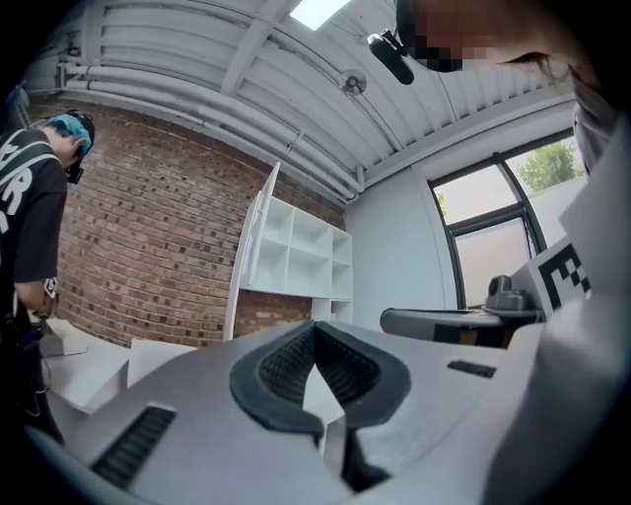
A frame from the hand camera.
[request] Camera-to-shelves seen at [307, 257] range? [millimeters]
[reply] The shelves seen at [307, 257] are at a depth of 1264 mm.
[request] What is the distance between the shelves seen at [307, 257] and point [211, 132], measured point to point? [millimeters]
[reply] Going straight from the shelves seen at [307, 257] to point [211, 132] covers 1543 mm.
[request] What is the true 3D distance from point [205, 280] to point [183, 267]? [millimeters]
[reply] Point [205, 280] and point [183, 267] are 171 mm apart.
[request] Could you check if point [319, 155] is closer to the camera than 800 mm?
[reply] No.
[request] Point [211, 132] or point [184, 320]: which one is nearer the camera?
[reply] In the depth comparison of point [211, 132] and point [184, 320], the closer one is point [184, 320].
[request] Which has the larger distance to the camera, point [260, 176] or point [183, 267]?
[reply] Ranking point [260, 176] and point [183, 267] by depth, the farther comes out as point [260, 176].
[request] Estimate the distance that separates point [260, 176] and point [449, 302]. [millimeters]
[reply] From point [260, 176] to point [449, 302] it is 2088 mm.
